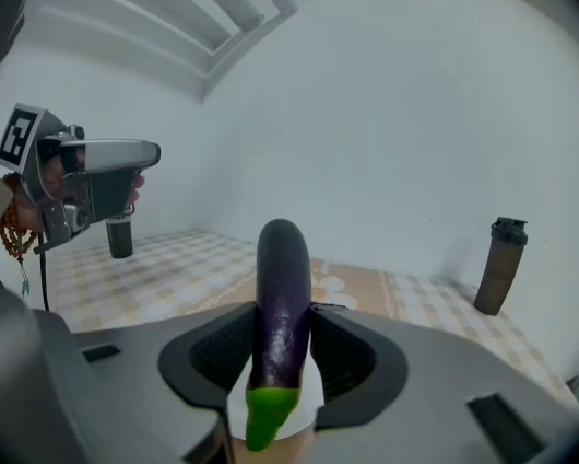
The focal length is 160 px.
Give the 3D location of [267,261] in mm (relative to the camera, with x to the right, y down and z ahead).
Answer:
(-16, 21, 116)

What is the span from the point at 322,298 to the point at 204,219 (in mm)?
661

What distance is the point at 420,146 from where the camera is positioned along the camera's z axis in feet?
1.273

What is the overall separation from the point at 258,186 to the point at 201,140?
443 mm

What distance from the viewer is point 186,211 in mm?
752

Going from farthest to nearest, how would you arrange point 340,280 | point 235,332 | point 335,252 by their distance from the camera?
1. point 335,252
2. point 340,280
3. point 235,332

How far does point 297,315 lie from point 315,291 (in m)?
0.276

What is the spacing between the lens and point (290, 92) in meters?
0.508

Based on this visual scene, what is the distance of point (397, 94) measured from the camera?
38.0 cm

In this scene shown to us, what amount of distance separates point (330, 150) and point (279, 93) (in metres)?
0.326

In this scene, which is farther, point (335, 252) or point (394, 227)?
point (335, 252)

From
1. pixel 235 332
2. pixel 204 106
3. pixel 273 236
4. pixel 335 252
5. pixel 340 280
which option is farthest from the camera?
pixel 204 106

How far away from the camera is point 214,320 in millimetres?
75

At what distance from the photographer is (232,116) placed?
24.26 inches

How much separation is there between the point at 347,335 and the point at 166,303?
0.328m

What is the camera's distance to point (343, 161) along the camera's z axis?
48.2 centimetres

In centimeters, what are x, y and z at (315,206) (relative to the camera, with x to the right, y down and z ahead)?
(8.5, -8.4, 53.5)

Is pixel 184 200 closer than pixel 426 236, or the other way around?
pixel 426 236

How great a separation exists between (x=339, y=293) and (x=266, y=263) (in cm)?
29.5

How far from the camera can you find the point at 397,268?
1.506ft

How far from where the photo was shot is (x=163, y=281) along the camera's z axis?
1.035 ft

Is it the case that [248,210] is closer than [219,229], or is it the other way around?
[248,210]

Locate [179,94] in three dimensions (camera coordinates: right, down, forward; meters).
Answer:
(-0.549, -0.688, 0.576)
